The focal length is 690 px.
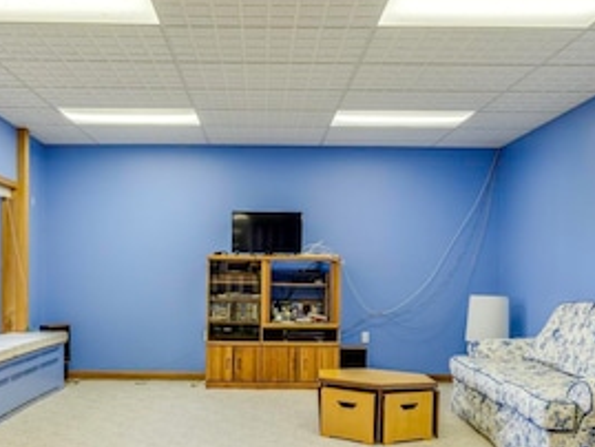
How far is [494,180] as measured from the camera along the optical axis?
8.07 m

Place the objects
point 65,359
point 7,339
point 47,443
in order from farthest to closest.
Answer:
point 65,359
point 7,339
point 47,443

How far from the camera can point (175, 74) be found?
522 centimetres

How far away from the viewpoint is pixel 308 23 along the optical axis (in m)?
4.18

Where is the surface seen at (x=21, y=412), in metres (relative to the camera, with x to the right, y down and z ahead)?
(-2.40, 1.64, 5.74)

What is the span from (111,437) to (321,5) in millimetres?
3328

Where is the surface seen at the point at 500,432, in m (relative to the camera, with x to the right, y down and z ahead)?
(1.39, 1.44, 4.63)

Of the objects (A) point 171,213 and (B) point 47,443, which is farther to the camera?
(A) point 171,213

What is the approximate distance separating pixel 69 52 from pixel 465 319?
5.31 metres

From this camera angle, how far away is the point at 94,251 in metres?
7.82

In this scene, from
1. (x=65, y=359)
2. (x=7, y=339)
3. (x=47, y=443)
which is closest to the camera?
(x=47, y=443)

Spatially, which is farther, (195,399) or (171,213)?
(171,213)

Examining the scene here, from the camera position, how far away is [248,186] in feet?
26.2

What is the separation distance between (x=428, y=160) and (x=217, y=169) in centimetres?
243

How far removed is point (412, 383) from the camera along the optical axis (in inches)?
201

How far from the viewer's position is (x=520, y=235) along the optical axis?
7.39m

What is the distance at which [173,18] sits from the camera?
163 inches

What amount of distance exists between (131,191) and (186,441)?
12.4 ft

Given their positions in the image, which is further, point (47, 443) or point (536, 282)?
point (536, 282)

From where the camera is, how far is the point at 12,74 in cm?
521

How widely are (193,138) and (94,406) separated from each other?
121 inches

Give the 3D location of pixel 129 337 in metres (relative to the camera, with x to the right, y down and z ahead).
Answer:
(-1.94, 1.33, 7.75)

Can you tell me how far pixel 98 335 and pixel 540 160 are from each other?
16.9ft
